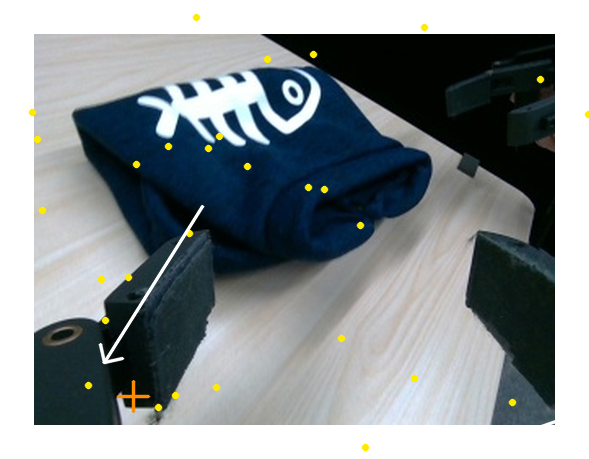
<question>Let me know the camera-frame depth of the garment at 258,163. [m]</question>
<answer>0.205 metres.</answer>
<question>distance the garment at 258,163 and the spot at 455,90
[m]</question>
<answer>0.192 metres.</answer>
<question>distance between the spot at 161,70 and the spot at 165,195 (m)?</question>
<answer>0.216 metres.</answer>
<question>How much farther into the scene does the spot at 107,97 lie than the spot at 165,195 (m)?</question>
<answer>0.105 metres.</answer>
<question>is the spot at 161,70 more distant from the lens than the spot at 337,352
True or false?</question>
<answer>True.</answer>
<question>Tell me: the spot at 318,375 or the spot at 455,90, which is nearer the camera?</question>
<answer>The spot at 318,375.</answer>
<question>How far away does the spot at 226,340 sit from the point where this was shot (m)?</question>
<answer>0.173 metres.</answer>
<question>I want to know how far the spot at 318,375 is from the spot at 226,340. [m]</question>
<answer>0.048 metres.</answer>
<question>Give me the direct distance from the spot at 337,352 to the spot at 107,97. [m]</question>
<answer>0.264 metres.</answer>
